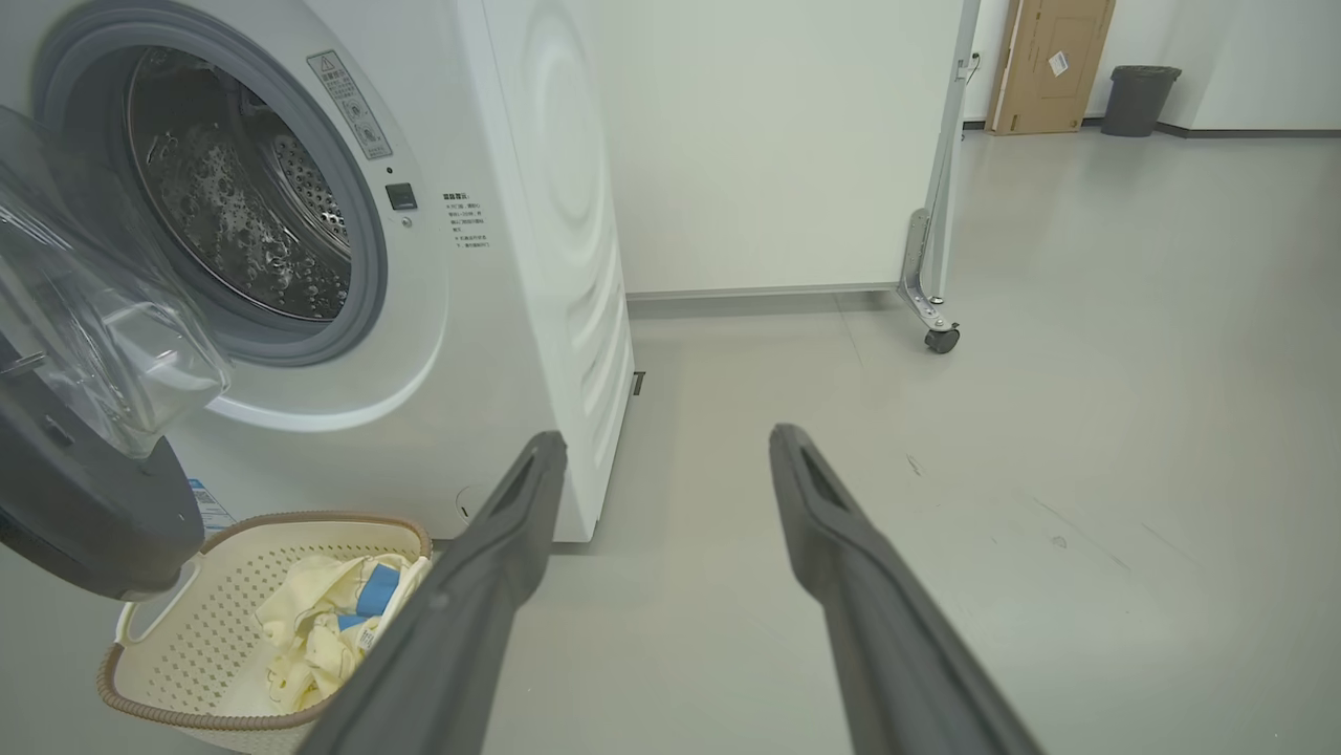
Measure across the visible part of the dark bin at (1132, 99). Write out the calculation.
Actual size ≈ 24.0 cm
Endpoints: (1110, 95), (1163, 105)
Size in the image = √((1163 - 1110)² + (105 - 95)²) = 54 px
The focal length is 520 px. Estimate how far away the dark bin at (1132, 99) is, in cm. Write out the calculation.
Distance from the camera = focal length × actual size / size in the image = 520 × 24.0 / 54 = 231.1 cm
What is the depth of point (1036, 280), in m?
1.250
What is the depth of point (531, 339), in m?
0.499
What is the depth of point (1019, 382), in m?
0.930
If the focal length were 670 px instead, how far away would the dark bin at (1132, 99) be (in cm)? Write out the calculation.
Distance from the camera = focal length × actual size / size in the image = 670 × 24.0 / 54 = 297.8 cm
